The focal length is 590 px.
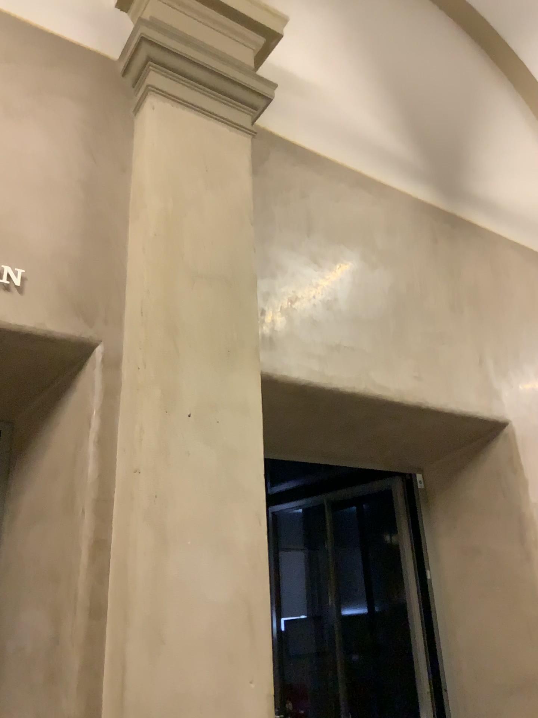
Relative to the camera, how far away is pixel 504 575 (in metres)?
3.43

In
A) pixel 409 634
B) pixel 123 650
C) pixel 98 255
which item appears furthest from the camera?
pixel 409 634

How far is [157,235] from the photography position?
241 centimetres

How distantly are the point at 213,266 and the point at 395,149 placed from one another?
2.12 m

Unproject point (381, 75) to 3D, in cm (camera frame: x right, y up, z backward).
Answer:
(83, 201, -434)

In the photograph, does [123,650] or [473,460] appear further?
[473,460]

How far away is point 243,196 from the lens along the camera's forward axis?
279cm

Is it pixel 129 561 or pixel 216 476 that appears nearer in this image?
pixel 129 561

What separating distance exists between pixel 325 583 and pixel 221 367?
2.97m

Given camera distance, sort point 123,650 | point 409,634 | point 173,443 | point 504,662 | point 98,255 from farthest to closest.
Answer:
1. point 409,634
2. point 504,662
3. point 98,255
4. point 173,443
5. point 123,650

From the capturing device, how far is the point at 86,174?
2.57m

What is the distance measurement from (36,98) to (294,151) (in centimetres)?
145

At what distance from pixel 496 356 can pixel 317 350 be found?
58.0 inches

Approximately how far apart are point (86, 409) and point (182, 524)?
23.3 inches

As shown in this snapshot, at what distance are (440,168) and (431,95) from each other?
2.52ft

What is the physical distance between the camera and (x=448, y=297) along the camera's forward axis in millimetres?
3775

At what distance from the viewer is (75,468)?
7.28 ft

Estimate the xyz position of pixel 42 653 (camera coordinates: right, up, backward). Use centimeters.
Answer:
(-76, -102, -201)

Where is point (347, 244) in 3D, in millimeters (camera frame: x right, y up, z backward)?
(457, 615, -3408)

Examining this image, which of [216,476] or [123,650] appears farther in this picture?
[216,476]

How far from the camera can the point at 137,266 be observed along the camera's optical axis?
7.72ft

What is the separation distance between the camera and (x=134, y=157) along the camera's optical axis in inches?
102

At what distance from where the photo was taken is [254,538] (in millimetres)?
2164
